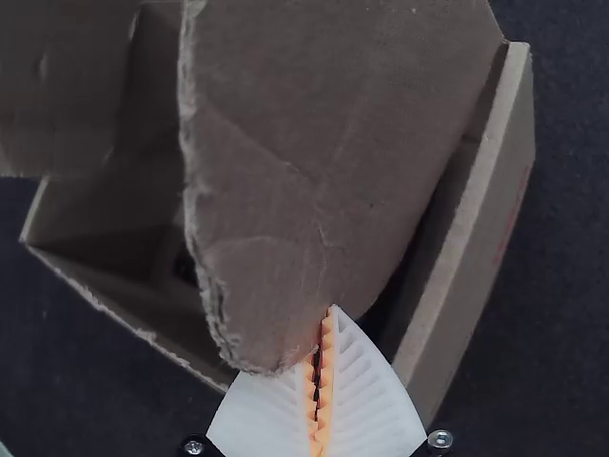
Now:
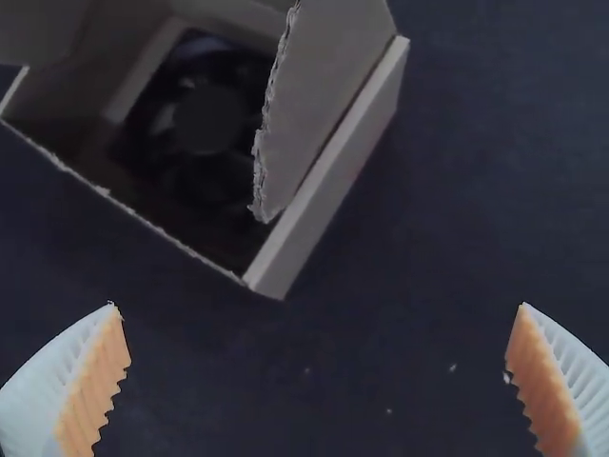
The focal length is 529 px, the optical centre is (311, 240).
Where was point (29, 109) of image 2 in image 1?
[62, 228]
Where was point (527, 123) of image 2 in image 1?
out of view
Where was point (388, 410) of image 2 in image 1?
out of view
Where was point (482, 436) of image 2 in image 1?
out of view
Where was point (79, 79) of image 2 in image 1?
[126, 183]
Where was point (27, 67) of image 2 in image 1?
[46, 177]
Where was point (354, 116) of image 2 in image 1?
[477, 177]
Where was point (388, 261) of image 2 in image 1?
[555, 362]
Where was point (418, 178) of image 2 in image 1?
[578, 243]
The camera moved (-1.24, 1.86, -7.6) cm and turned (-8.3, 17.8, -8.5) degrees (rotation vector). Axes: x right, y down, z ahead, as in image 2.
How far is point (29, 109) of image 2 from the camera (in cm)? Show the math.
Match in image 1: (62, 228)
Lens distortion: too large to triangulate
Depth ≈ 24.2 cm
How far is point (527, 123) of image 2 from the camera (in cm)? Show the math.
Match in image 1: out of view, so can't triangulate
Depth ≈ 29.8 cm
